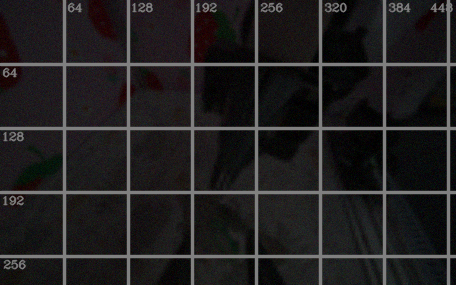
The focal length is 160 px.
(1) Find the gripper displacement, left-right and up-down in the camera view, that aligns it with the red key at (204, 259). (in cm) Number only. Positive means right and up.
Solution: (-2.8, -20.9)
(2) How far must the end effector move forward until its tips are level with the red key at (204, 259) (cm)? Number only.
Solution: 11.5
